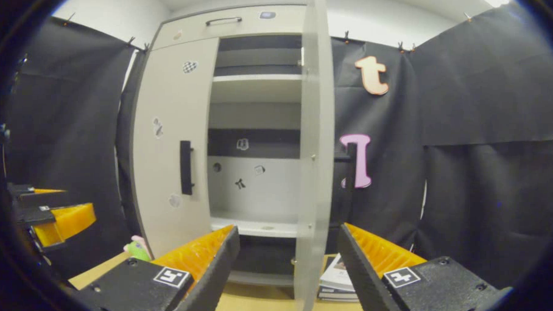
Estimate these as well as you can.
The spot at pixel 230,108 is further than the spot at pixel 213,223 by how much?

7.8 centimetres.

What's the depth of the spot at pixel 410,56 in this frame?

28.6 centimetres.

Find the distance between the spot at pixel 366,136 and the camera.

30.1 centimetres.

Tell me the distance from the viewpoint to the spot at pixel 426,193.

28.8 centimetres.

Estimate the distance from the camera to the spot at pixel 192,226.

14.8 centimetres.

What is the distance between the camera and the spot at pixel 270,232?

15.7 centimetres.

I'm wondering how far the spot at pixel 213,223 is from the spot at pixel 192,226.

2.1 centimetres.

